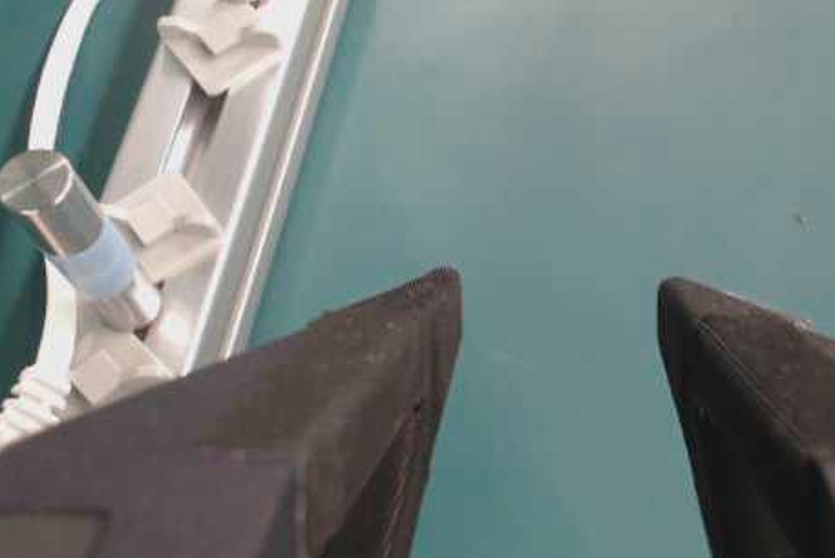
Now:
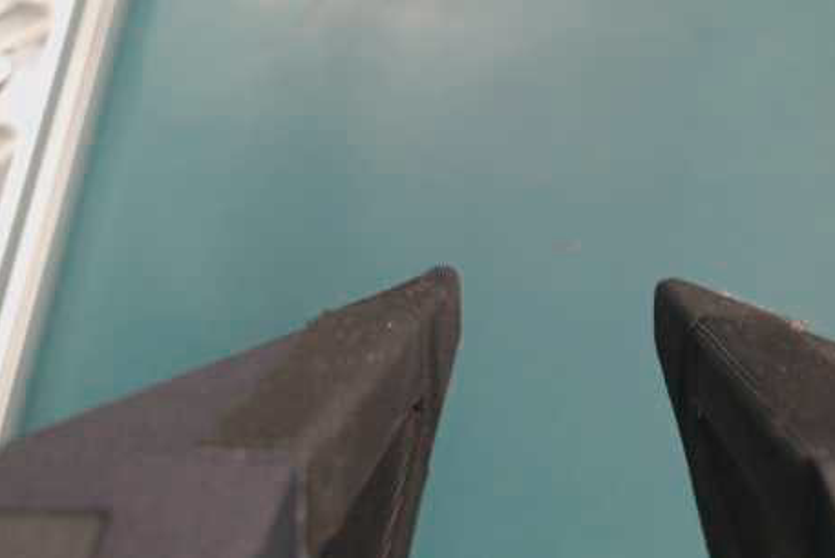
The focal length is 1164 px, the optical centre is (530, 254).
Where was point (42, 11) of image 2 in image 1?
out of view
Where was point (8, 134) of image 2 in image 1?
[271, 44]
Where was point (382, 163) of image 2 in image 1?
[612, 115]
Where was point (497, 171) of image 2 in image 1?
[727, 132]
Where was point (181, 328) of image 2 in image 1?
[409, 255]
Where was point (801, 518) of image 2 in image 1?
on the gripper
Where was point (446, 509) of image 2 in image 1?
[668, 457]
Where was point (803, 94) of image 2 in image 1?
out of view
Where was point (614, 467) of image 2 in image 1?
out of view
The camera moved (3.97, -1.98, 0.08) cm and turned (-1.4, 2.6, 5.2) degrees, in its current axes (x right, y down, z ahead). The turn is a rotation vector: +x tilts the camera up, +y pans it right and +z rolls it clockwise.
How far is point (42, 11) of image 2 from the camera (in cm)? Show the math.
Same point in image 1: out of view, so can't triangulate
Estimated depth ~ 25.9 cm
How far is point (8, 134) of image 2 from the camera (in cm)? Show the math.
Same point in image 1: (271, 44)
Lens distortion: small
Without the rotation = (271, 44) rotated by (1.4, -2.6, -5.2) degrees = (194, 39)
Disparity in x = 194 - 8 = 186 px
Pixels from centre = 194 - 530 = -336 px
Depth = (focal length * move right - pixels from centre * move ahead) / disparity = (1164 * 3.97 - (-336) * 0.08) / 186 = (4621.08 - (-26.88)) / 186 = 4647.96 / 186 = 25.0 cm
